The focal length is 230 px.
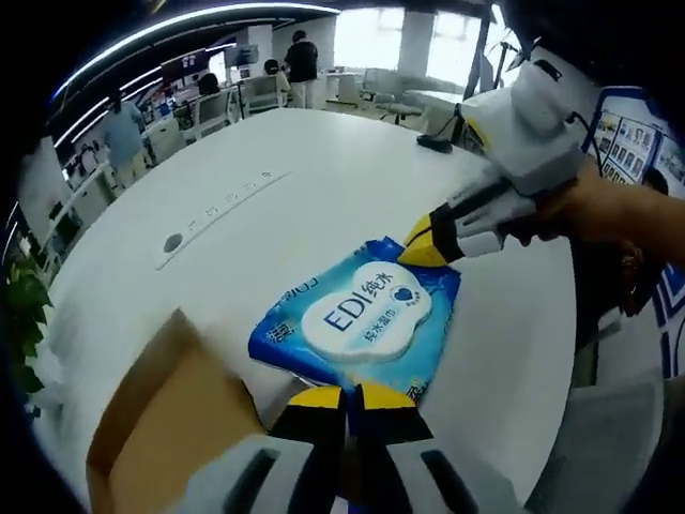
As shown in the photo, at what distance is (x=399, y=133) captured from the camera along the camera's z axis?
546 mm

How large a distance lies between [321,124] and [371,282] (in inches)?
24.72

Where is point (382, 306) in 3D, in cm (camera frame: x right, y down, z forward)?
(2.1, 2.0, 16.3)

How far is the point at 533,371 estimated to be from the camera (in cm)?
18.3

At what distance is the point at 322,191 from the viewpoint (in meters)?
0.342

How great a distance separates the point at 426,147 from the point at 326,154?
0.267 m

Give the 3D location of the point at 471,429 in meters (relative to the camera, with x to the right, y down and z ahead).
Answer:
(0.110, 0.140, 0.155)

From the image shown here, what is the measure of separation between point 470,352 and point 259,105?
3.205m

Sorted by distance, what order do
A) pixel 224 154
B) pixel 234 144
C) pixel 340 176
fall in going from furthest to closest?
pixel 234 144, pixel 224 154, pixel 340 176

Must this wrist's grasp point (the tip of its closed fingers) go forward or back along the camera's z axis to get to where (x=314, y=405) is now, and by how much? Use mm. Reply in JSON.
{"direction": "back", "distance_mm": 44}

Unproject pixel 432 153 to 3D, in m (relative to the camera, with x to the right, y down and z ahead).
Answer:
(0.197, -0.312, 0.472)

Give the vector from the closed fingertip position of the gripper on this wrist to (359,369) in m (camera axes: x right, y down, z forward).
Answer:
(0.006, 0.002, 0.000)

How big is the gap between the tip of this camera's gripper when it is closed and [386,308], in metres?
0.055

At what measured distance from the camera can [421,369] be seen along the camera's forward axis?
0.138m

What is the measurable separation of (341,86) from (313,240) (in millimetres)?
4232

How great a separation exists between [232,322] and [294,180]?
269 mm

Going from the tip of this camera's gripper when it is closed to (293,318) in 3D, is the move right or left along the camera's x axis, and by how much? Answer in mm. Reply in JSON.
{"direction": "left", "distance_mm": 33}

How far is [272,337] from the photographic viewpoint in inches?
4.65

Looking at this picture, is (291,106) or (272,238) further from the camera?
(291,106)

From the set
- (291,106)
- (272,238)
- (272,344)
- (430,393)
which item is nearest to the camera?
(272,344)

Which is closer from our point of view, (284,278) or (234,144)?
(284,278)

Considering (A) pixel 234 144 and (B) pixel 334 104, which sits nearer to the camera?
(A) pixel 234 144

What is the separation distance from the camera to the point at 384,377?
12.9 centimetres

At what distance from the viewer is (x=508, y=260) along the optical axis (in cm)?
27.5

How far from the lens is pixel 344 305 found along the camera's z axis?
158 mm

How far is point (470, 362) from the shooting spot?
0.194 m

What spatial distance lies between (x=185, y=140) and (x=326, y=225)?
2.536m
